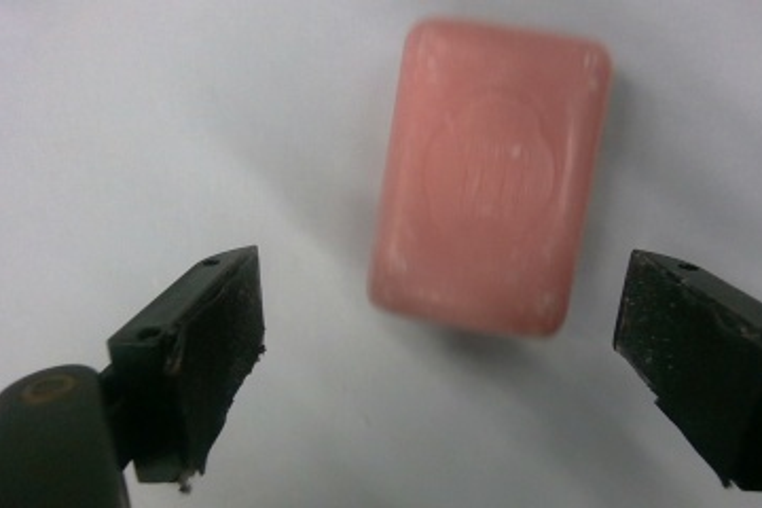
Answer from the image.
Prompt: Give your best guess for how wide the pink soap bar seen at <504, 87> is. Answer in a sentence.
Response: I'd estimate 2.0 inches.

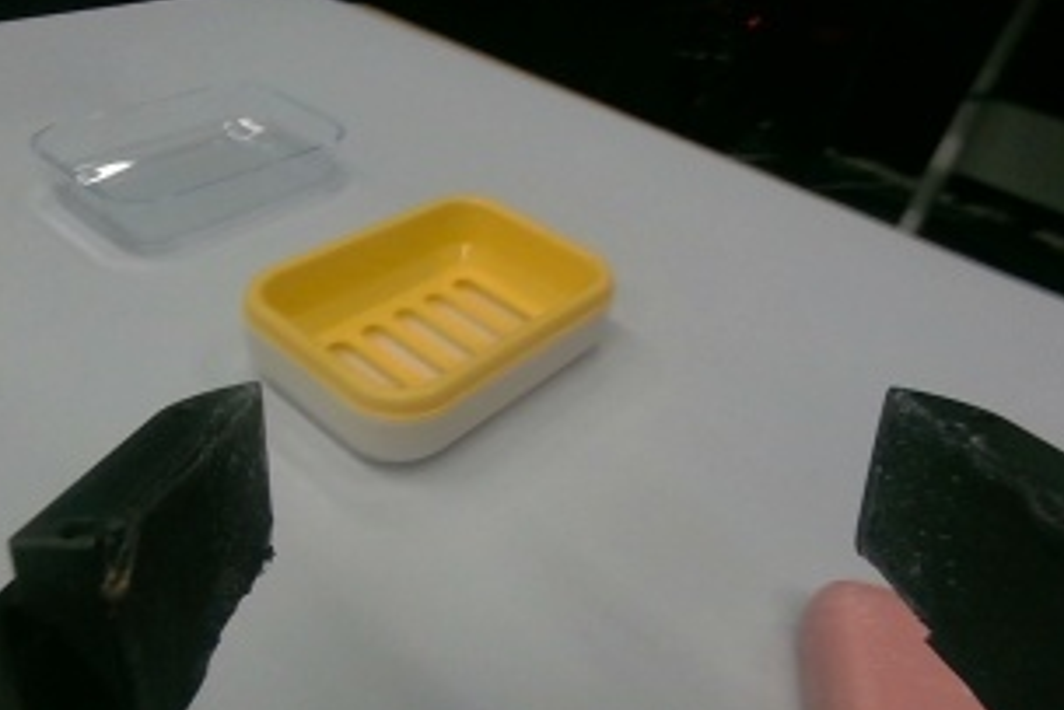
Prompt: Give your best guess for how wide the yellow soap dish seen at <421, 320> is. Answer in a sentence.
Response: I'd estimate 5.3 inches.

